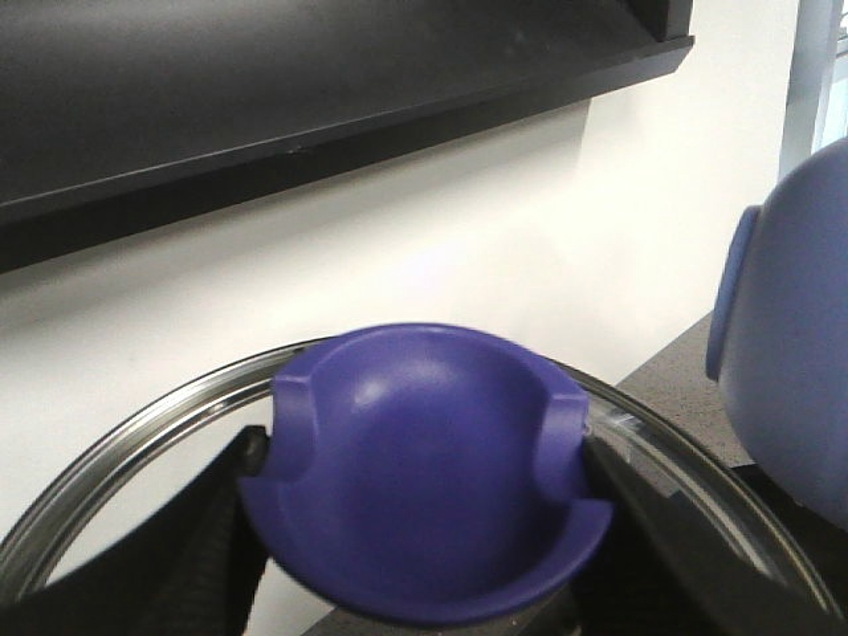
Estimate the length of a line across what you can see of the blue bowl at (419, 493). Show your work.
Actual span: about 5.5 cm
Edges: (274, 427), (604, 529)
Apparent span = sqrt((604 - 274)^2 + (529 - 427)^2) = 345 px
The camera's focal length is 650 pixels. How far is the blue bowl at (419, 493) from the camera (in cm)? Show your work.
Distance = focal length * actual span / apparent span = 650 * 5.5 / 345 = 10.4 cm
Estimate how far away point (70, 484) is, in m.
0.15
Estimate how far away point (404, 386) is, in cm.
12.6
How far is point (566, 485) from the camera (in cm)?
10.6
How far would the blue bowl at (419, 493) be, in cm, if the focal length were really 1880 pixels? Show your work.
Distance = focal length * actual span / apparent span = 1880 * 5.5 / 345 = 30.0 cm
